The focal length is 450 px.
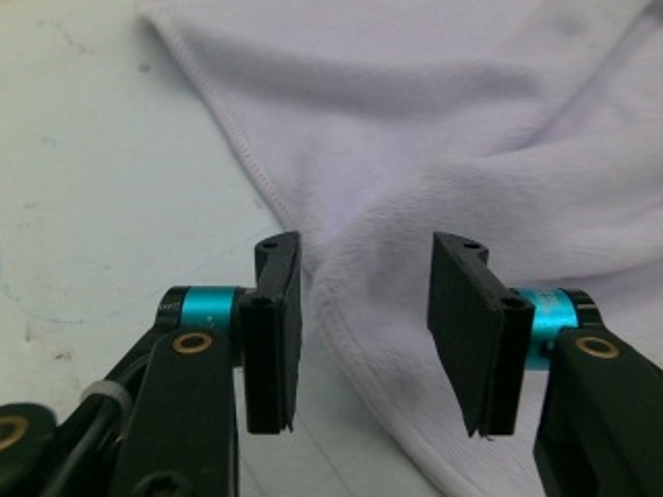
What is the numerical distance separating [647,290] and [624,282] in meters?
0.011

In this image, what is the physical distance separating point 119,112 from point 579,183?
187 mm

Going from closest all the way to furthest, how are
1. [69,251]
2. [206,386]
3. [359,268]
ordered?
[206,386] < [359,268] < [69,251]

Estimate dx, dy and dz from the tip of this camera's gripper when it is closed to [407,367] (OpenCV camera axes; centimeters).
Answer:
(1.4, 2.7, 1.6)

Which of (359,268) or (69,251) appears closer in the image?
(359,268)

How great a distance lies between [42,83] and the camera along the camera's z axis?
0.207 m

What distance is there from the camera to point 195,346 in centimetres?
7.1

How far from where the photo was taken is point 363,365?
5.25 inches

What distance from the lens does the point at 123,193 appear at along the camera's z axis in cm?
17.6

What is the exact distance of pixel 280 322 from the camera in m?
0.076

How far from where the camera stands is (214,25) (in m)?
0.217

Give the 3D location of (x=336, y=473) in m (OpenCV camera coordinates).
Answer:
(0.001, 0.064, 0.128)

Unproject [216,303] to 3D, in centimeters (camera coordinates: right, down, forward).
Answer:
(-2.1, 1.0, 8.2)

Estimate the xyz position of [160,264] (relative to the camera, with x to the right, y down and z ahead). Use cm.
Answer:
(-6.1, 0.6, 16.0)

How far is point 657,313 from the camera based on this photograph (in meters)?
0.161

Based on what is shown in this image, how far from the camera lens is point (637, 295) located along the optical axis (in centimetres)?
16.3

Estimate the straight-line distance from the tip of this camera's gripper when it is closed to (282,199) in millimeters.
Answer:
75

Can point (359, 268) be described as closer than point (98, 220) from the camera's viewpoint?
Yes

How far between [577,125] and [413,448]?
0.548 ft

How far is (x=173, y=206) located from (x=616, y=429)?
0.518ft

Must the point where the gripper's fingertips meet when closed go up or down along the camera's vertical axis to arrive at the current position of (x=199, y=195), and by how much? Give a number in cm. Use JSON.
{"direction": "up", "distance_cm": 2.8}

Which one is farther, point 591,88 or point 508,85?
point 591,88

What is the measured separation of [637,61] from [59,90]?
0.295 m

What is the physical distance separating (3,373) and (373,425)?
0.115 metres

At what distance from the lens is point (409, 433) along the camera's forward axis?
0.134 m

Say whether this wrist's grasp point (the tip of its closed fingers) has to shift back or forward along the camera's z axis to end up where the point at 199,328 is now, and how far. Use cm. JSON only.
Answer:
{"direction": "back", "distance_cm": 3.9}

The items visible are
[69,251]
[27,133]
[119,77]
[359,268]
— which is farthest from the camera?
[119,77]
